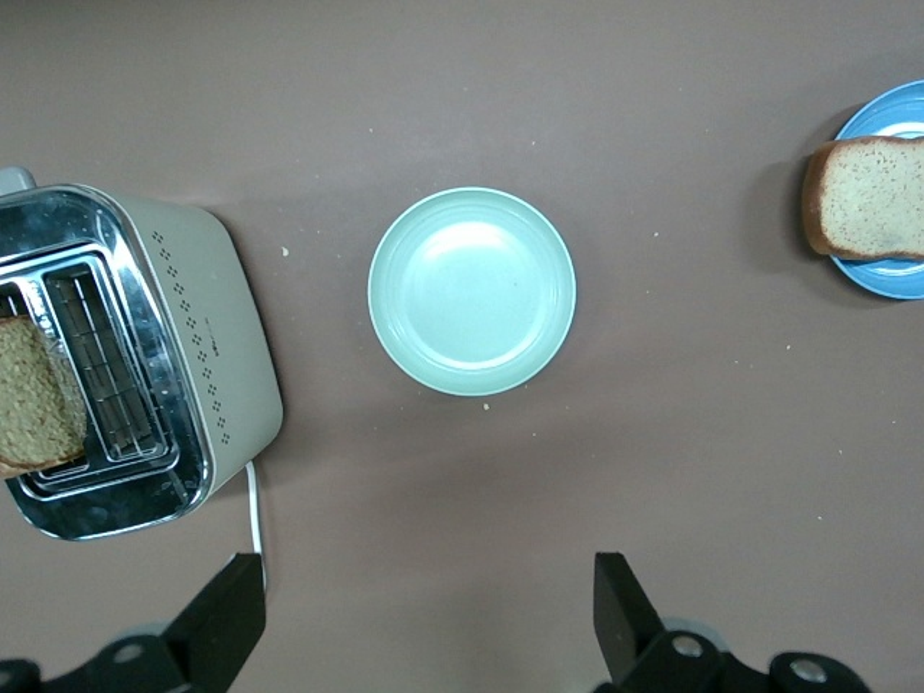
Does a 41 cm opening suffice to grasp the mint-green plate at x=472, y=289 across its width? -> yes
How far is it from the toaster at x=218, y=332 over to the blue plate at x=884, y=276? -> 61.2 cm
